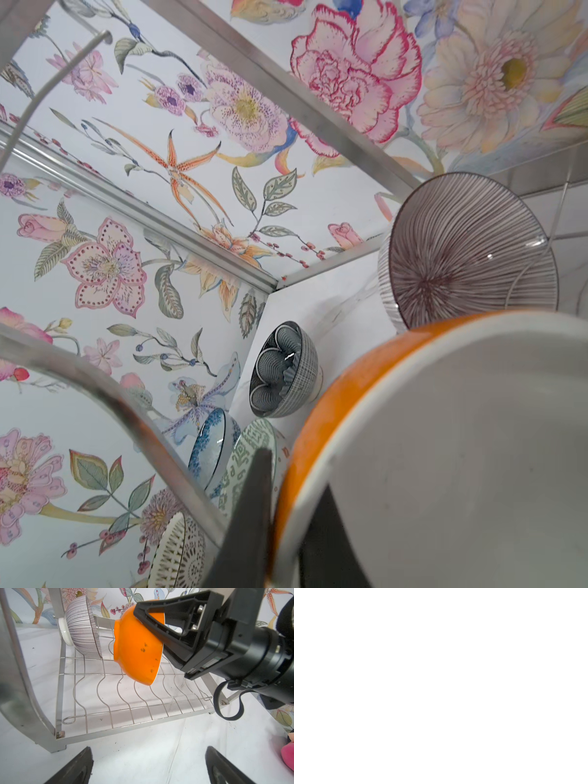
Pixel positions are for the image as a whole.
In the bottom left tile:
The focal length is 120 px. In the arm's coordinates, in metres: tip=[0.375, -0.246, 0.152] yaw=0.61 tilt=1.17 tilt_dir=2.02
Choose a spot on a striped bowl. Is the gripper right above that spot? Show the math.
Striped bowl: at (82, 628)
Going straight down, the gripper lands at: (120, 771)
Offset right in the image ≈ -0.109 m
Offset up in the image ≈ 0.181 m
Image right, in the arm's axes = (cos(yaw), sin(yaw)) = (cos(0.61), sin(0.61)) = (0.820, 0.573)
Image up, in the arm's axes = (-sin(yaw), cos(yaw)) = (-0.573, 0.820)
Move = offset right × image right + offset up × image up = -0.109 × (0.820, 0.573) + 0.181 × (-0.573, 0.820) = (-0.193, 0.086) m
Goal = tip + move = (0.375, -0.246) + (-0.193, 0.086) = (0.182, -0.160) m
Distance to move = √((-0.193)² + 0.086²) = 0.211 m
Lined up (within 0.02 m)? 0.211 ≥ 0.02, so no
